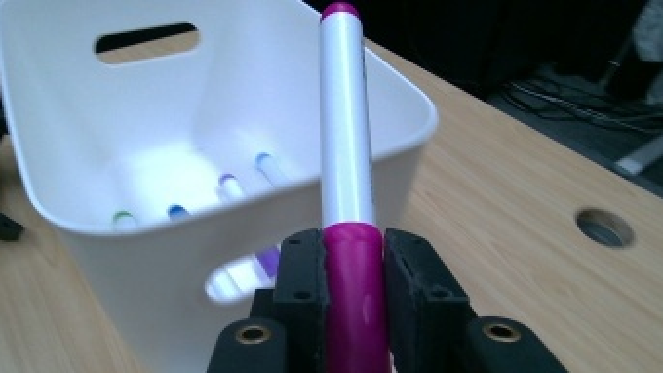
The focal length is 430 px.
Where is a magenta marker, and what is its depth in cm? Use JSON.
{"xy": [355, 350], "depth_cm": 8.4}
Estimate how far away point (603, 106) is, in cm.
179.4
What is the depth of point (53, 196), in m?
0.19
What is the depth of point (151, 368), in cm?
23.2
